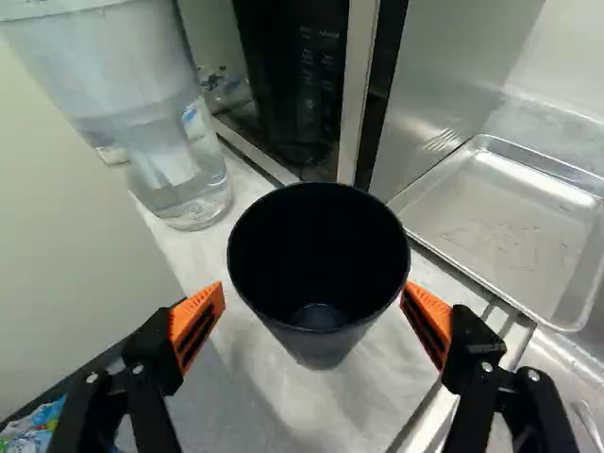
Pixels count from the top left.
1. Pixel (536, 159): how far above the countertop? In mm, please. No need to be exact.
16 millimetres
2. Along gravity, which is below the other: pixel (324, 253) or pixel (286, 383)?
pixel (286, 383)
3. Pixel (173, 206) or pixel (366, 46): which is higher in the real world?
pixel (366, 46)
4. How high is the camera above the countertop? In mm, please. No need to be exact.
256 millimetres
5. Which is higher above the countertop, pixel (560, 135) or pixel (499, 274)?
pixel (560, 135)
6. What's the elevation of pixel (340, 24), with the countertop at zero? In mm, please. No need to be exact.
224 millimetres
